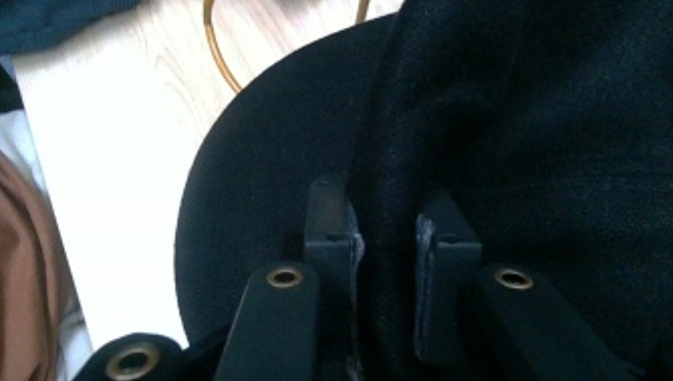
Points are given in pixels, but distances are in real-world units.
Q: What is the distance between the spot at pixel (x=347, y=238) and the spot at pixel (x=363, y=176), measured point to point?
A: 19 millimeters.
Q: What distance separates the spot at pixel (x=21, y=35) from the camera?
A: 365 millimeters.
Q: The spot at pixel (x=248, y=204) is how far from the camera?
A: 160 millimeters.
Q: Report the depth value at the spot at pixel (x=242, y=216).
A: 158 millimeters.
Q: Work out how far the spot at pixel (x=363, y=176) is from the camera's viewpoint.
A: 97 millimeters.
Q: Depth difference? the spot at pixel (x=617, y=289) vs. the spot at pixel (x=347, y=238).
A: 49 millimeters.
